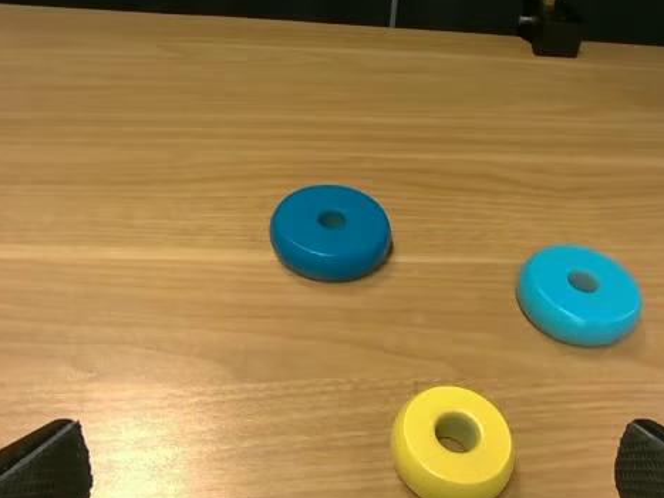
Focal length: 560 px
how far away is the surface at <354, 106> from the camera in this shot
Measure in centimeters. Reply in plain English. From the lens, the surface at <354, 106> is about 44.6 centimetres away.
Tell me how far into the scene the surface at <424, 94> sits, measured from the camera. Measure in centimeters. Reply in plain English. Looking through the camera, the surface at <424, 94> is about 47.1 centimetres away.
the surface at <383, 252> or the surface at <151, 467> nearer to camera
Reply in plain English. Out of the surface at <383, 252> and the surface at <151, 467>, closest to the camera is the surface at <151, 467>.
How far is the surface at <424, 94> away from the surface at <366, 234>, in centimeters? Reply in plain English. The distance of the surface at <424, 94> from the surface at <366, 234> is about 22.0 centimetres.
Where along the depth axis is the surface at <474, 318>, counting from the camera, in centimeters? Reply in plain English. The range from the camera to the surface at <474, 318> is 28.6 centimetres.
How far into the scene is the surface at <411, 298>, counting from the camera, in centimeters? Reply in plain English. The camera sees the surface at <411, 298> at a depth of 29.3 centimetres.
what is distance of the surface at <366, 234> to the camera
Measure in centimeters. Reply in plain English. The surface at <366, 234> appears at a camera distance of 29.9 centimetres.
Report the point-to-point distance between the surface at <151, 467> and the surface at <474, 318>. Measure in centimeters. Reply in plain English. The distance separating the surface at <151, 467> and the surface at <474, 318> is roughly 16.8 centimetres.
